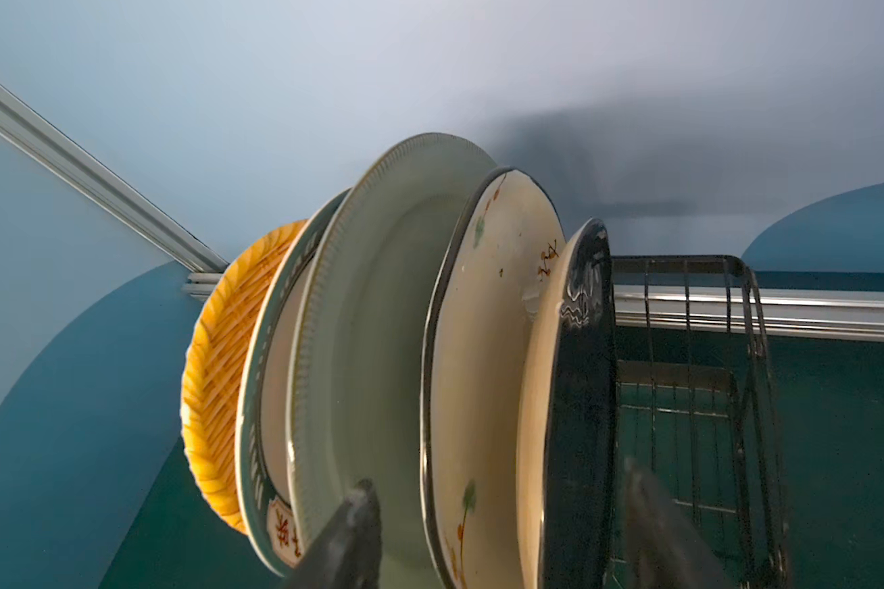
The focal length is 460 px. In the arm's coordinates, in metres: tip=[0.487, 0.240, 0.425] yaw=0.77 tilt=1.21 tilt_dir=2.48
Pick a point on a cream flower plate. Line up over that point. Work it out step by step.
Cream flower plate: pixel (483, 395)
Going straight down, the gripper lands at: (589, 579)
Gap right in the image ≈ -0.031 m
Gap up in the image ≈ 0.060 m
Image right, in the arm's axes = (cos(yaw), sin(yaw)) = (cos(0.77), sin(0.77)) = (0.718, 0.696)
Image up, in the arm's axes = (-sin(yaw), cos(yaw)) = (-0.696, 0.718)
Move = gap right × image right + gap up × image up = -0.031 × (0.718, 0.696) + 0.060 × (-0.696, 0.718) = (-0.064, 0.022) m
Target = tip + move = (0.487, 0.240) + (-0.064, 0.022) = (0.423, 0.262) m
Length of the move = √((-0.064)² + 0.022²) = 0.068 m
Lined up already (within 0.02 m)? 0.068 ≥ 0.02, so no
